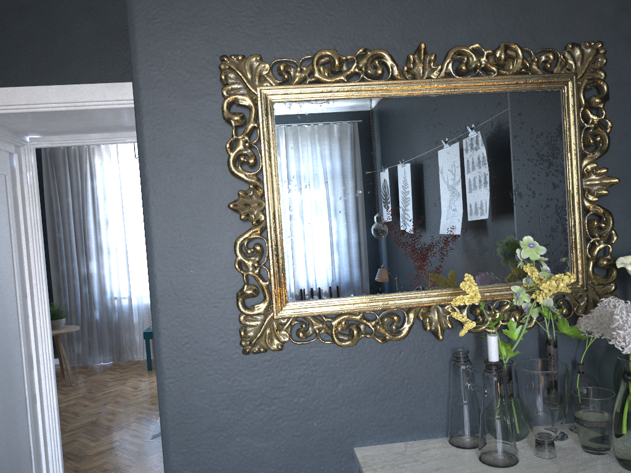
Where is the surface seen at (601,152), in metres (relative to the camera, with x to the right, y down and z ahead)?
(0.78, -0.25, 1.49)

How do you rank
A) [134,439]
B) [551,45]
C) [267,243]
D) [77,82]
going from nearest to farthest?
[267,243], [551,45], [77,82], [134,439]

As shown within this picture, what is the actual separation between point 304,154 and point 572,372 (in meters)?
0.97

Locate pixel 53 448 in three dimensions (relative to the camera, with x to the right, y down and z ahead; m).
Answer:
(-1.62, 1.26, 3.39)

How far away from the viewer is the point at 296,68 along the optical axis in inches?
55.4

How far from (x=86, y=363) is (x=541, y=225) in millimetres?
6642

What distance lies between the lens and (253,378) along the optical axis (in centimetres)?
145

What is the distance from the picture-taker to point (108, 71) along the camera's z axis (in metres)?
2.48

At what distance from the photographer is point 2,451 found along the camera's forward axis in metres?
2.86

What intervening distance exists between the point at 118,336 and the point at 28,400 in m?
3.84

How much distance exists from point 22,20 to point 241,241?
71.3 inches

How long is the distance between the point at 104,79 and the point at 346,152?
155 centimetres

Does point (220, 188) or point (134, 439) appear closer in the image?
point (220, 188)

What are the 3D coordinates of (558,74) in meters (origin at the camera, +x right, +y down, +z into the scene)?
(0.66, -0.46, 1.47)

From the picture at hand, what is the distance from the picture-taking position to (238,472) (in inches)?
57.1

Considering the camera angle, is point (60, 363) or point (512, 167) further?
point (60, 363)

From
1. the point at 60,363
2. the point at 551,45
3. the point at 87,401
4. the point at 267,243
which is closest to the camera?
the point at 267,243

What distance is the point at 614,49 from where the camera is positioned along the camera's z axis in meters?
1.52

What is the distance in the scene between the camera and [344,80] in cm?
141

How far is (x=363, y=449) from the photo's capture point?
1.46 m

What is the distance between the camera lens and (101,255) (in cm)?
692

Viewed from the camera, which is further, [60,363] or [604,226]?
[60,363]

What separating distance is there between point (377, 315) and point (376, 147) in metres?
0.44
